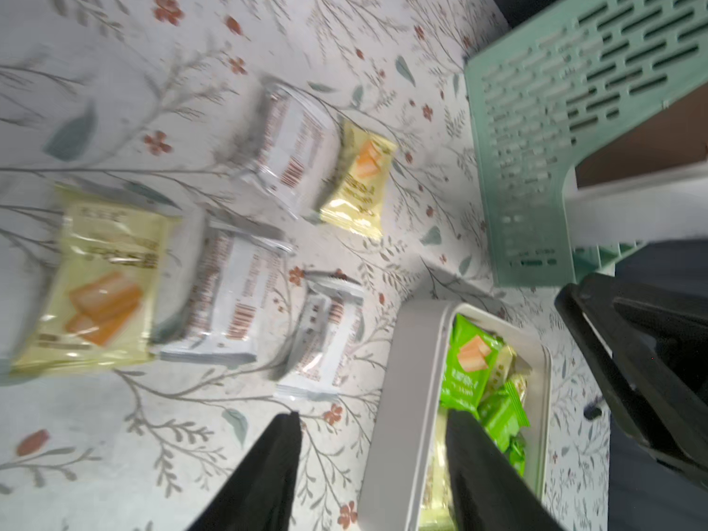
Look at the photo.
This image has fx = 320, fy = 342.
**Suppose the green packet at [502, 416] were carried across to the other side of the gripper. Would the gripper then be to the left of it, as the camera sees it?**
No.

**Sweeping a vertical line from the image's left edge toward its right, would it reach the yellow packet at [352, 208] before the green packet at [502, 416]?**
Yes.

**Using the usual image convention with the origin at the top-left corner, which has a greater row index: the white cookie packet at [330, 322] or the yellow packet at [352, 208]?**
The white cookie packet.

